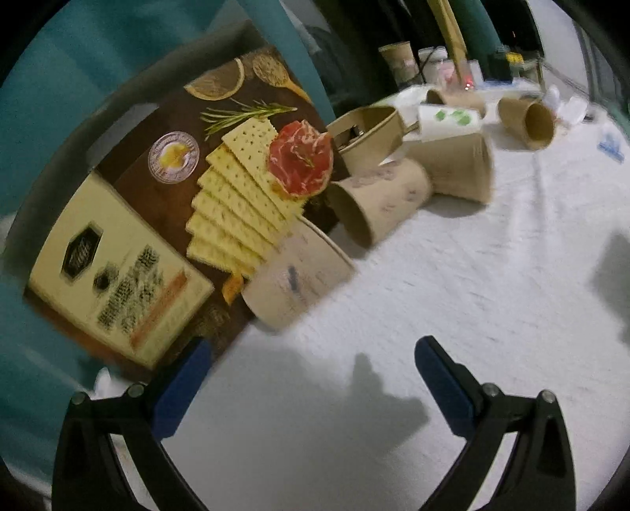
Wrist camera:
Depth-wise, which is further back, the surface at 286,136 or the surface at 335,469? surface at 286,136
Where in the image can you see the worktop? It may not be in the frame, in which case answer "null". 453,299
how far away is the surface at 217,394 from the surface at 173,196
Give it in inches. 8
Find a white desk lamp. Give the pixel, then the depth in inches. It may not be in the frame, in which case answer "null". null
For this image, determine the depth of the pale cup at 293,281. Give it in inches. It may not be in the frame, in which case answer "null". 7
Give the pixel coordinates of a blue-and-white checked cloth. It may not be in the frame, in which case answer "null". null
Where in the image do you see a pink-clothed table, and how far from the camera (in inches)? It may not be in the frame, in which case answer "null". null
